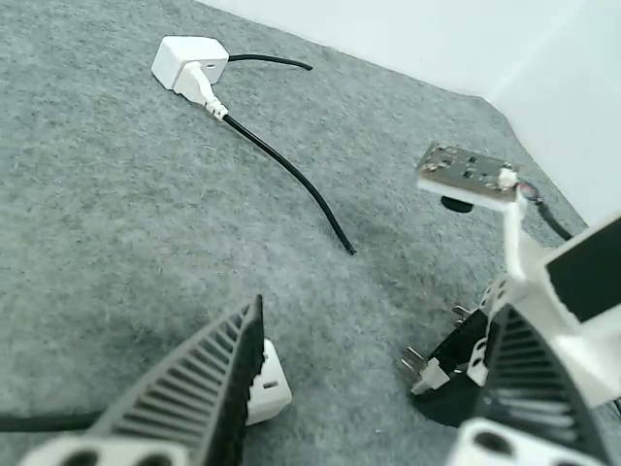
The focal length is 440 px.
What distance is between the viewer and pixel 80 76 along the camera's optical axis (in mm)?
266

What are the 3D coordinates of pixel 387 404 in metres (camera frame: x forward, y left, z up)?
(0.231, -0.041, -0.090)

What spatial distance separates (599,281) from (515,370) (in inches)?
3.91

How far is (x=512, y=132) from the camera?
69.6 centimetres

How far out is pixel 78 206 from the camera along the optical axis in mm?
209

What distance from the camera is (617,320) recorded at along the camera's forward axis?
0.16 meters

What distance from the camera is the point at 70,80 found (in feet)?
0.85

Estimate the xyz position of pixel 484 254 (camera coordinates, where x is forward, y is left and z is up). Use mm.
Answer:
(394, -158, -19)

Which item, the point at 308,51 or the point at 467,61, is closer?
the point at 308,51

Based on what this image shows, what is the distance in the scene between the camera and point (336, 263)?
0.914 ft

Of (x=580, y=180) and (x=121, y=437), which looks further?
(x=580, y=180)

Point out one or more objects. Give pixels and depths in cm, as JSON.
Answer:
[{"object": "plugged-in plug", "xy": [201, 87], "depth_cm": 29.1}]

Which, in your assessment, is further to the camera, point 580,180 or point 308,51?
point 580,180

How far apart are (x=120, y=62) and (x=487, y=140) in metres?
0.49

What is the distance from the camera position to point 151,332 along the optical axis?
18.8 cm

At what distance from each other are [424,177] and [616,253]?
0.08 meters

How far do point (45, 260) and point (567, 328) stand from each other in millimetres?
214

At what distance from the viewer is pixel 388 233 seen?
333mm
